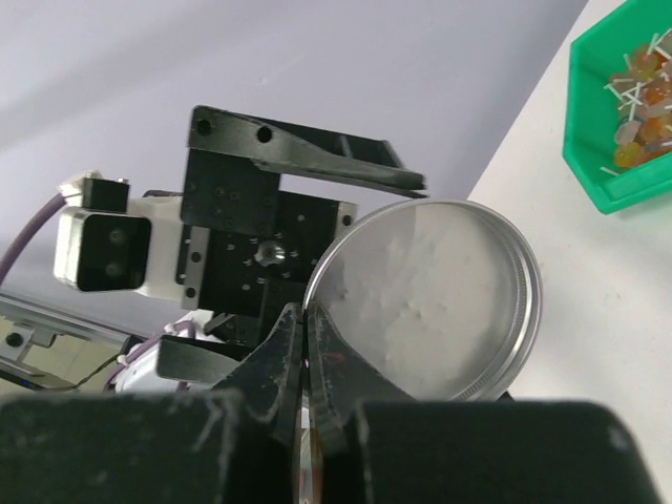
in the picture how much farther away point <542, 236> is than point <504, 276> 14 inches
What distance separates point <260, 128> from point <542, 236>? 16 inches
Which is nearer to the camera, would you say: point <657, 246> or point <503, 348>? Point <503, 348>
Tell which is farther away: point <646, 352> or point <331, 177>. Point <646, 352>
